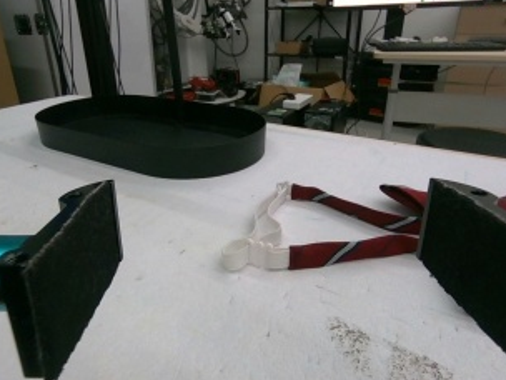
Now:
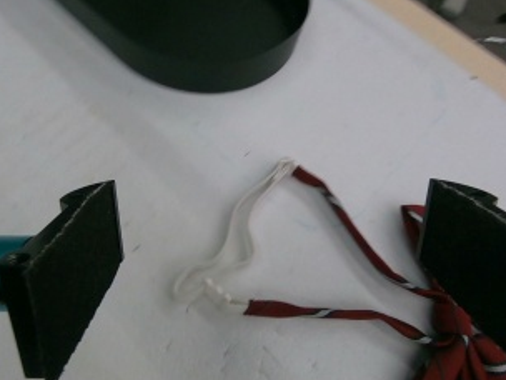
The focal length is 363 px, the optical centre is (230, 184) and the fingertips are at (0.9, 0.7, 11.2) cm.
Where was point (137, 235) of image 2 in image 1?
[181, 245]
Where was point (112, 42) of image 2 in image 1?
[137, 159]
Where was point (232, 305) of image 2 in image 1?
[276, 251]
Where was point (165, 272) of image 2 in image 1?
[211, 259]
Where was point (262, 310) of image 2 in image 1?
[302, 253]
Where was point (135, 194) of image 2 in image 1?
[174, 226]
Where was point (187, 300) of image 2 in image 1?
[236, 269]
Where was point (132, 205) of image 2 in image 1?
[173, 232]
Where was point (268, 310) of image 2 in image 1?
[307, 252]
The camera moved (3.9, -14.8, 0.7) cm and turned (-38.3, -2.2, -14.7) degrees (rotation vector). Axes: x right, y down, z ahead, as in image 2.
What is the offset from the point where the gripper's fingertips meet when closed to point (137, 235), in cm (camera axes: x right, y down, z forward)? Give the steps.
In image 1: (181, 245)
Lens distortion: small
With the camera's turn undone = (181, 245) rotated by (38.3, 2.2, 14.7) degrees = (209, -28)
Parallax in y = -28 - 235 = -263 px
Pixels from centre = -28 - 184 = -212 px
Depth = (focal length * move down - pixels from centre * move ahead) / parallax = (363 * (-14.8) - (-212) * 0.7) / (-263) = (-5372.4 - (-148.4)) / (-263) = -5224 / (-263) = 19.9 cm
Right of the camera = (x - centre x) * depth / focal length = (137 - 230) * 19.9 / 363 = -5.1 cm
Down from the camera = (y - centre y) * depth / focal length = (235 - 184) * 19.9 / 363 = 2.8 cm
From the fingertips = (right, down, depth) - fingertips = (-5.1, 2.8, 19.9) - (0.9, 0.7, 11.2) = (-6.0, 2.1, 8.7) cm
Between the fingers? no
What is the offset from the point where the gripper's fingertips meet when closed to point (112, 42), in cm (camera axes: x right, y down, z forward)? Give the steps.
In image 1: (137, 159)
Lens distortion: small
With the camera's turn undone = (137, 159) rotated by (38.3, 2.2, 14.7) degrees = (173, -175)
Parallax in y = -175 - 42 = -217 px
Pixels from centre = -175 - 184 = -359 px
Depth = (focal length * move down - pixels from centre * move ahead) / parallax = (363 * (-14.8) - (-359) * 0.7) / (-217) = (-5372.4 - (-251.3)) / (-217) = -5121.1 / (-217) = 23.6 cm
Right of the camera = (x - centre x) * depth / focal length = (112 - 230) * 23.6 / 363 = -7.7 cm
Down from the camera = (y - centre y) * depth / focal length = (42 - 184) * 23.6 / 363 = -9.2 cm
From the fingertips = (right, down, depth) - fingertips = (-7.7, -9.2, 23.6) - (0.9, 0.7, 11.2) = (-8.6, -9.9, 12.4) cm
Between the fingers? no
